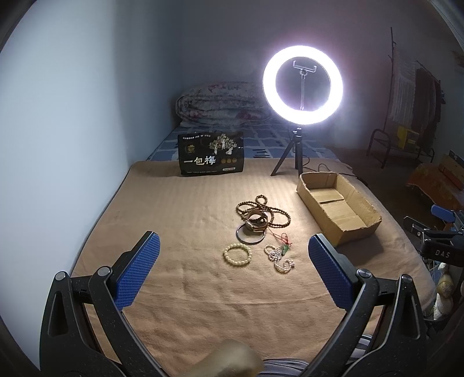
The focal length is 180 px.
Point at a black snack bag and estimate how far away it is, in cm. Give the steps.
Pixel: (212, 154)
Opposite edges: (178, 155), (243, 151)
Span in the image = sqrt((243 - 178)^2 + (155 - 151)^2) = 65 px
Physical span ≈ 23.5 cm
Distance from the camera = focal length * physical span / span in the image = 180 * 23.5 / 65 = 65.1 cm
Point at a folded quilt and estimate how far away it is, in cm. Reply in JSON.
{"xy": [217, 104], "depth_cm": 117.9}
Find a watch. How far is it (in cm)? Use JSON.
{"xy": [255, 222], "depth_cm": 45.0}
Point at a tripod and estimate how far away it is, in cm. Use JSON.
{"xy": [301, 87], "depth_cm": 46.2}
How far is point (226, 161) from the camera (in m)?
0.64
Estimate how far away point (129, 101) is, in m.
0.60
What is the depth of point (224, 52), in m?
1.29
